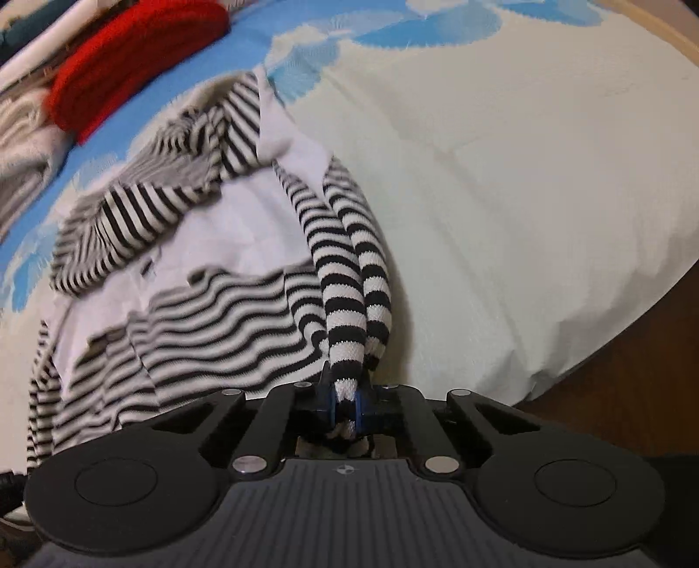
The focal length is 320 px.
What's the 3D distance the point at (588,268) to the point at (535,164)? Round it. Reply in plain English.
Best guess: 10 centimeters.
How far is the point at (588,268) from me, looking through this camera? Round it. Reply in plain English.
Roughly 18 centimeters.
From where this photo was taken, how far away is the point at (548,114)? Round it. Reply in plain English.
It's roughly 24 centimeters from the lens.
Find the depth of the point at (535,164). Round it. Reply in plain English.
Its depth is about 22 centimeters.
How far does the point at (175,240) sit from the point at (423,538)? Round it. Reply in plain English.
I get 32 centimeters.
